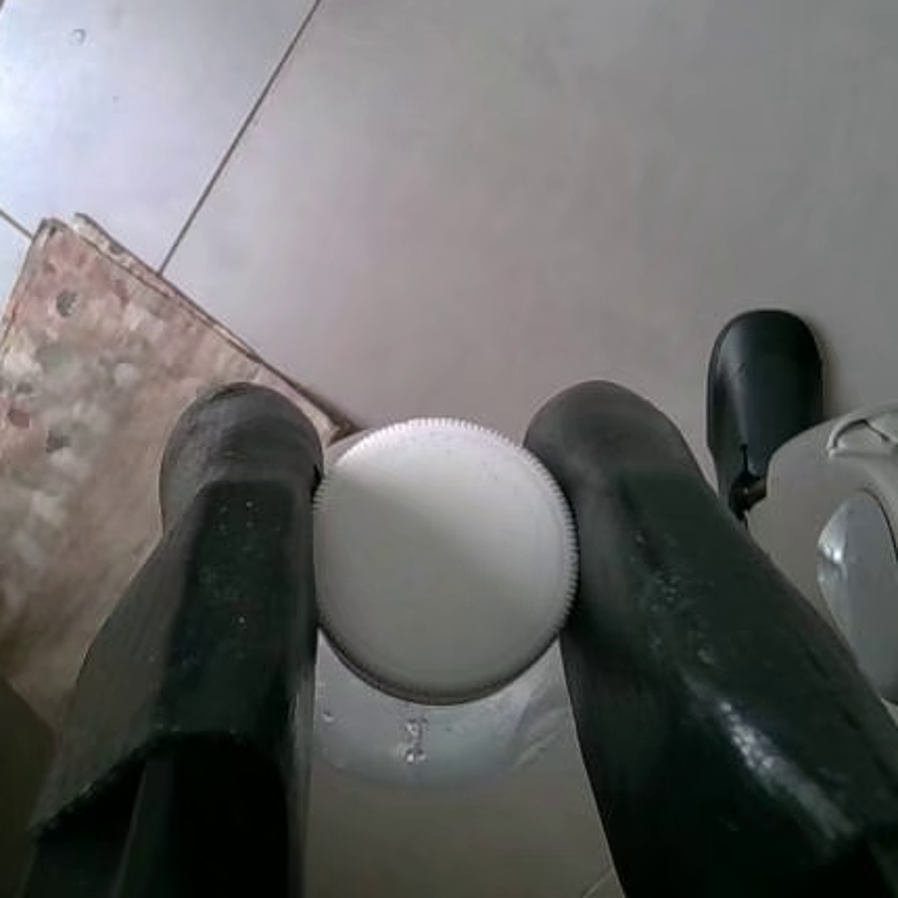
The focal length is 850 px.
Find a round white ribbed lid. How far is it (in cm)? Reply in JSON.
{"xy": [443, 537], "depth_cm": 8.1}
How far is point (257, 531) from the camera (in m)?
0.071
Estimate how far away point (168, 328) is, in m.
0.703
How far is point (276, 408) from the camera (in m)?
0.105
